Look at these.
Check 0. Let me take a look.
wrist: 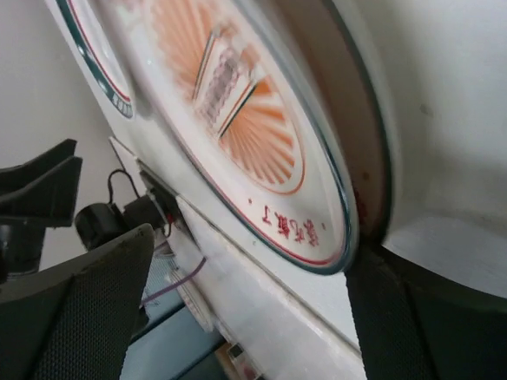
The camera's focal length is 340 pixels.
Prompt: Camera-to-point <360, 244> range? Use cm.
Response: 12.4 cm

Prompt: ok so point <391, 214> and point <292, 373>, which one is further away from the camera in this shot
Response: point <292, 373>

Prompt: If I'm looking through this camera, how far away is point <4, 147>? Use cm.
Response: 70.8 cm

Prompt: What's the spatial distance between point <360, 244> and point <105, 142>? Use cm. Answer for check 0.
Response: 80.8 cm

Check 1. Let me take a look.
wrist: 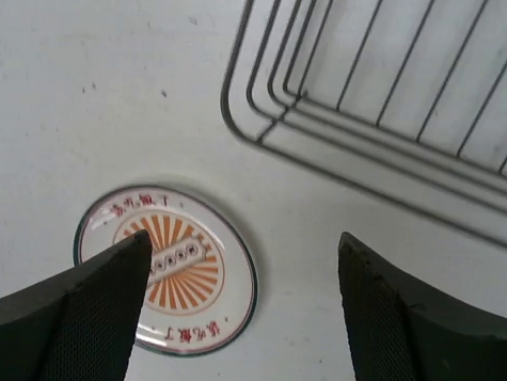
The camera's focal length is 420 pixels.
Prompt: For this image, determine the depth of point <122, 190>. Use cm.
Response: 37.4 cm

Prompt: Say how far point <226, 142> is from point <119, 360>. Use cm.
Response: 24.8 cm

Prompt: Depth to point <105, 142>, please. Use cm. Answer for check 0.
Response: 81.8 cm

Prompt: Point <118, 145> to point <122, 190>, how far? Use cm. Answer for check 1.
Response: 4.0 cm

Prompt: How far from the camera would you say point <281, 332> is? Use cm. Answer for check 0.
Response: 39.1 cm

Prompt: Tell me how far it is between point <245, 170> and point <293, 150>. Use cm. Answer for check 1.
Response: 4.6 cm

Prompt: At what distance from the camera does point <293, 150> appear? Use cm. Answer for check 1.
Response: 33.9 cm

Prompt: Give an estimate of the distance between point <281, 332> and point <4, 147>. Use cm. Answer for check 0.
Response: 68.1 cm

